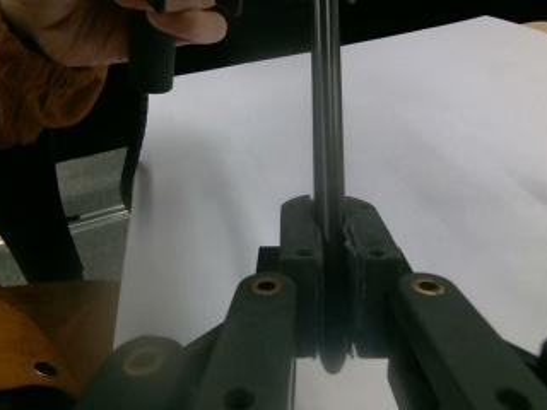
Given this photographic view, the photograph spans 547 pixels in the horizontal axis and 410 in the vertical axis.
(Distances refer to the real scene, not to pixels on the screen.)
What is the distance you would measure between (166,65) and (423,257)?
19.8 centimetres

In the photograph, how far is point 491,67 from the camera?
0.39 metres

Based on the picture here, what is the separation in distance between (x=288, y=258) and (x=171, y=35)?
0.19 meters

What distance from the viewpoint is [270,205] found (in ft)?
0.89

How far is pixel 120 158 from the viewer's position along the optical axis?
5.673ft

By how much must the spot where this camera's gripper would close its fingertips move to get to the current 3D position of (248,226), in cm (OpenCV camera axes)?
(-3.1, 0.9, 14.7)

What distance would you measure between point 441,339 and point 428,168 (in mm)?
248

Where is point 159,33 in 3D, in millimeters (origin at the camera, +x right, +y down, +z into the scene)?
(-65, -99, 217)

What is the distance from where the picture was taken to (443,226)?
0.23 metres

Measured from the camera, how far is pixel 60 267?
1.563 feet

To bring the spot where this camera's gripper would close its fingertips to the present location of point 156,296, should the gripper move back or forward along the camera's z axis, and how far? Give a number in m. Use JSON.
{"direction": "forward", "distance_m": 0.112}

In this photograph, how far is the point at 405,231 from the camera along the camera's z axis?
23.3 cm

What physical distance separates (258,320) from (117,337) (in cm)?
17.5

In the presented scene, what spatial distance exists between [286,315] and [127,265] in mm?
210

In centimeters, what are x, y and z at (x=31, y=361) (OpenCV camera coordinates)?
(-14.5, 9.4, 22.9)

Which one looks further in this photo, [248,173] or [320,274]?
[248,173]

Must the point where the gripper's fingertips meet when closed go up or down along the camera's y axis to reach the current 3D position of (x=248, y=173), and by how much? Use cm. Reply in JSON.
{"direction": "up", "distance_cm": 3.2}

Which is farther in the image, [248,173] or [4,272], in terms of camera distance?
[4,272]

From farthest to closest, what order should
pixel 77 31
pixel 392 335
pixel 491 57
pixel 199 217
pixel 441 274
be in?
pixel 491 57, pixel 199 217, pixel 77 31, pixel 441 274, pixel 392 335

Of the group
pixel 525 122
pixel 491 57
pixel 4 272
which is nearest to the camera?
pixel 525 122

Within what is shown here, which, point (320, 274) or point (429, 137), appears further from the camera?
point (429, 137)

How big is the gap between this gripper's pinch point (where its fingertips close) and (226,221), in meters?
0.16

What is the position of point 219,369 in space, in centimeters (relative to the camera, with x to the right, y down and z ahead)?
(-0.7, 2.2, 5.1)

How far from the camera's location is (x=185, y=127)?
0.39 meters

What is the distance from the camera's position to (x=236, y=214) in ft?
0.89

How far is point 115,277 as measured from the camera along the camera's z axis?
117.0cm

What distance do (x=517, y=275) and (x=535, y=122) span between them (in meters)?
0.18
